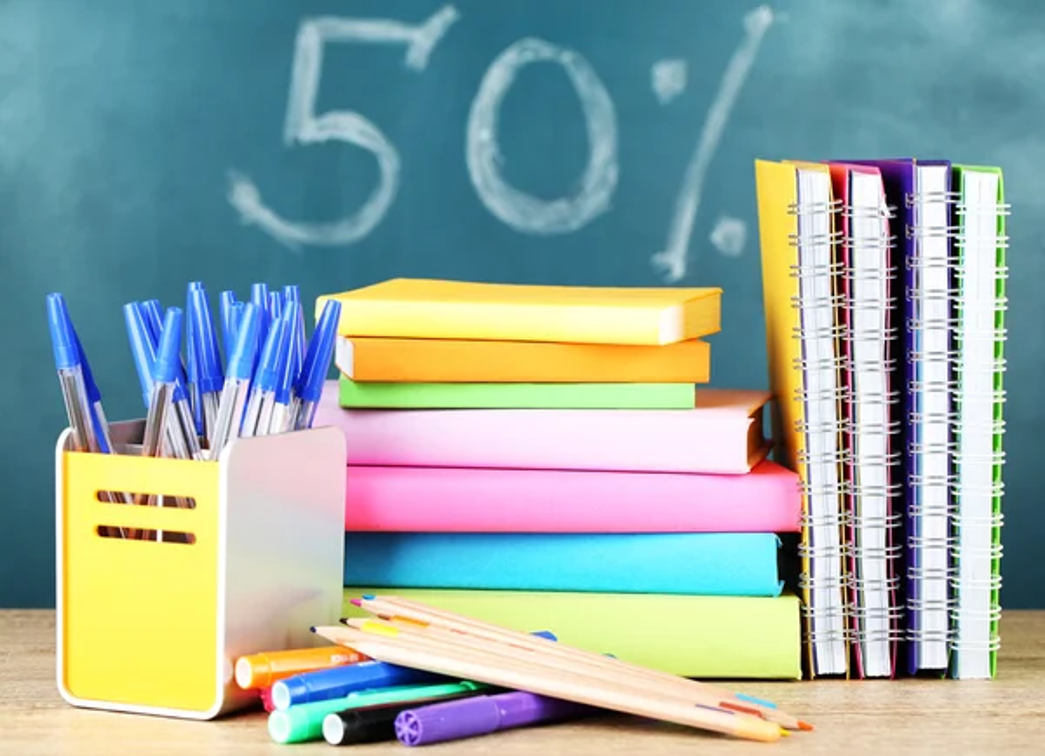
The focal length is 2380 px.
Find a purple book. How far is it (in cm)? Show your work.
Pixel: (923, 396)
Edges: (920, 162), (930, 668)
Apparent size = sqrt((930 - 920)^2 + (668 - 162)^2) = 506 px
True size: about 20.4 cm
Distance from the camera = focal length * true size / apparent size = 2380 * 20.4 / 506 = 96.0 cm
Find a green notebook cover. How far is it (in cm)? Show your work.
Pixel: (984, 425)
Edges: (974, 676), (981, 168)
Apparent size = sqrt((981 - 974)^2 + (676 - 168)^2) = 508 px
True size: about 20.5 cm
Distance from the camera = focal length * true size / apparent size = 2380 * 20.5 / 508 = 96.0 cm
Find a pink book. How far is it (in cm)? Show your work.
Pixel: (568, 502)
Edges: (345, 502), (798, 502)
Apparent size = 798 - 345 = 453 px
True size: about 18.4 cm
Distance from the camera = focal length * true size / apparent size = 2380 * 18.4 / 453 = 96.7 cm
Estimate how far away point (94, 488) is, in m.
0.914
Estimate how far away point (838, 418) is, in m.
0.969
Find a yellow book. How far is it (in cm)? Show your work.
Pixel: (807, 387)
Edges: (789, 164), (831, 673)
Apparent size = sqrt((831 - 789)^2 + (673 - 164)^2) = 511 px
True size: about 20.8 cm
Distance from the camera = focal length * true size / apparent size = 2380 * 20.8 / 511 = 96.9 cm
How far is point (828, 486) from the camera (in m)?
0.969
